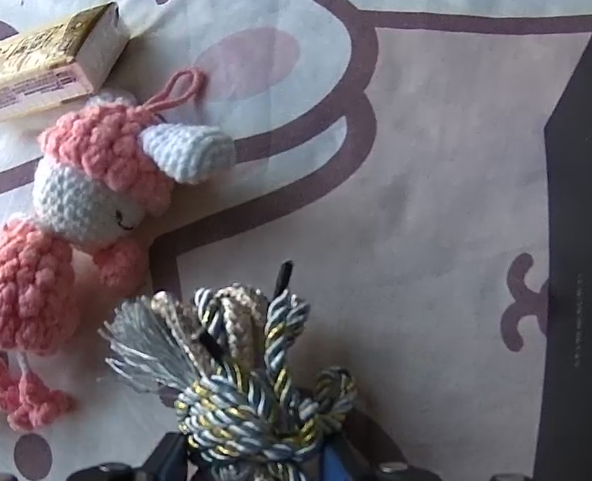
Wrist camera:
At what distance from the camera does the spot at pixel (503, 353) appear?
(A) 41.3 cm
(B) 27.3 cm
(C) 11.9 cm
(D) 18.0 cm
(D) 18.0 cm
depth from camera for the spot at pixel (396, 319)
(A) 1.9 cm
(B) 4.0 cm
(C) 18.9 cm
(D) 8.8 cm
(C) 18.9 cm
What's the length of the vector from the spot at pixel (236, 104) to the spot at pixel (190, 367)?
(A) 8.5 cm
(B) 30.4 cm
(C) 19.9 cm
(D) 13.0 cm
(D) 13.0 cm
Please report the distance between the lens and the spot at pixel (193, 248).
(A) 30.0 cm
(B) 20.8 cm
(B) 20.8 cm
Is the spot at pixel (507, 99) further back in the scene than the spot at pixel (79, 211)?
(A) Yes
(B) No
(A) Yes
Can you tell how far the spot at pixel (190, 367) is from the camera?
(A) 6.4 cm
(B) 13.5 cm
(B) 13.5 cm
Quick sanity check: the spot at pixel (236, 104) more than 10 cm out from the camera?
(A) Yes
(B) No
(A) Yes
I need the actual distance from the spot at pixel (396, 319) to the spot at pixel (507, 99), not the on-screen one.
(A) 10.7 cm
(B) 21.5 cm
(A) 10.7 cm
